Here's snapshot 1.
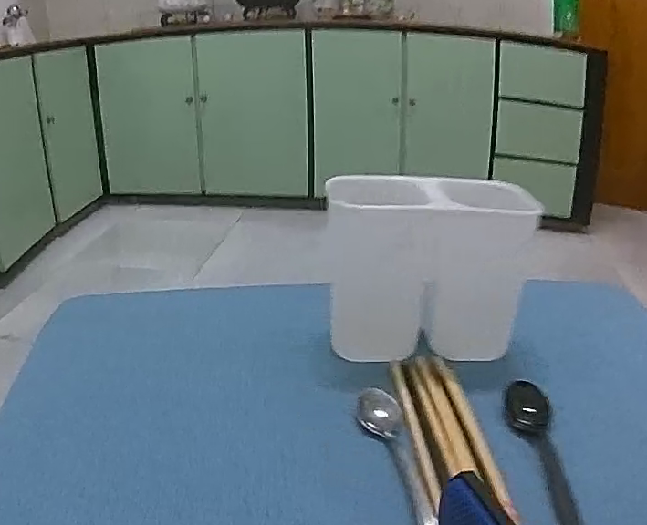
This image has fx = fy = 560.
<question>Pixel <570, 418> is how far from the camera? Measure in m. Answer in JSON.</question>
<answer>{"answer_m": 0.36}</answer>
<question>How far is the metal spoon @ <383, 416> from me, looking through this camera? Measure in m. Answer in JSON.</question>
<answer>{"answer_m": 0.35}</answer>
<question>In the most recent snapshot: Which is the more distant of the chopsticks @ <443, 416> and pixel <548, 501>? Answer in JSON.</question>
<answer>{"answer": "chopsticks @ <443, 416>"}</answer>
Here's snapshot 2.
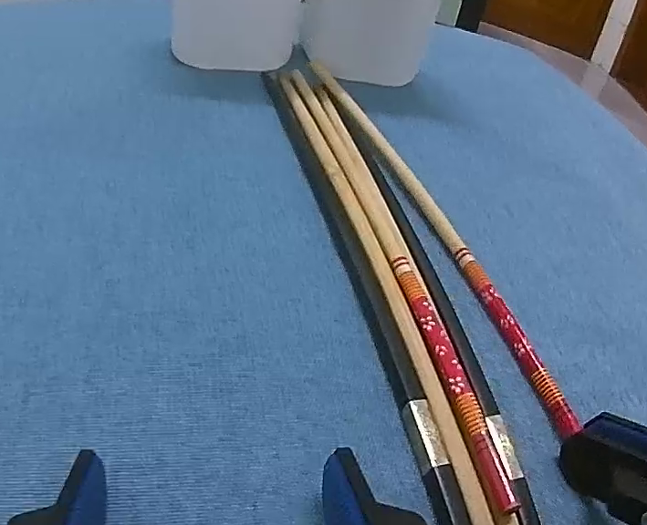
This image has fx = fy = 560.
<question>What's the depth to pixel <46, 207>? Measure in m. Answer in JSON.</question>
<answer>{"answer_m": 0.18}</answer>
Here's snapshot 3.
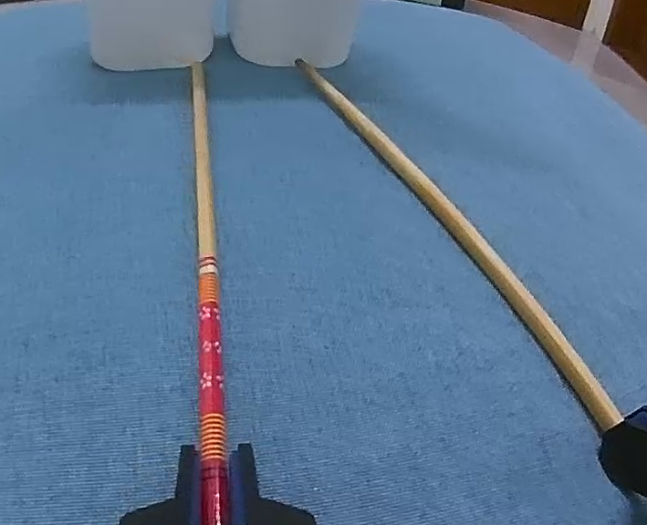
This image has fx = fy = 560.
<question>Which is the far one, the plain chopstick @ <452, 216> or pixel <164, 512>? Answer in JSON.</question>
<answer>{"answer": "plain chopstick @ <452, 216>"}</answer>
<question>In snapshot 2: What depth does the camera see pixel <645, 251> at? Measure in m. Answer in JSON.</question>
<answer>{"answer_m": 0.26}</answer>
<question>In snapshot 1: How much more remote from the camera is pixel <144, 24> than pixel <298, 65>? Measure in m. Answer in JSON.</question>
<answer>{"answer_m": 0.47}</answer>
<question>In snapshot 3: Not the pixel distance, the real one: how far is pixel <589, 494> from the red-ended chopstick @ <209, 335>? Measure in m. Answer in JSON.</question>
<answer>{"answer_m": 0.12}</answer>
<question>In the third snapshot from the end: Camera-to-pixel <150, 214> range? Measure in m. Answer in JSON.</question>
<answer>{"answer_m": 2.30}</answer>
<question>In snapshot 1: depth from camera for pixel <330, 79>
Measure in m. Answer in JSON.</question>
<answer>{"answer_m": 2.12}</answer>
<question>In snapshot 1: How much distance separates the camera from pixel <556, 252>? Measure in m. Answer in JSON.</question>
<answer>{"answer_m": 2.03}</answer>
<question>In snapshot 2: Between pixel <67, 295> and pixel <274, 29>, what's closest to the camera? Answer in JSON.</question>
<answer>{"answer": "pixel <67, 295>"}</answer>
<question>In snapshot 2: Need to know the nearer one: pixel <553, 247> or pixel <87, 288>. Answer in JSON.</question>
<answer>{"answer": "pixel <87, 288>"}</answer>
